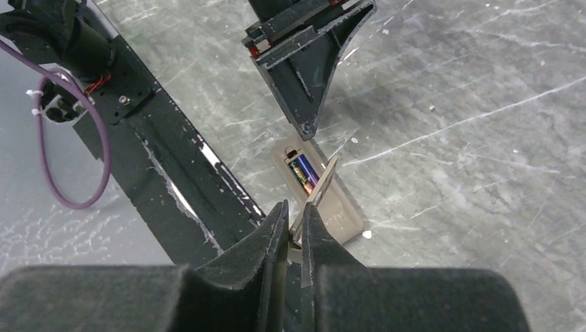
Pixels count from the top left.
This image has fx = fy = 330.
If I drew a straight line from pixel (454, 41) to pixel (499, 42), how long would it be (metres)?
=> 0.049 m
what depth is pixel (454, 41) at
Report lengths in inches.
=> 15.0 in
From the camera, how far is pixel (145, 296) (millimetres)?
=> 32 mm
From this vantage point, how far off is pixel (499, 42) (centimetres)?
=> 37.0 cm
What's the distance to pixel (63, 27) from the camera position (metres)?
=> 0.369 m
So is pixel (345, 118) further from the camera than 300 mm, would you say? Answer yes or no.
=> yes
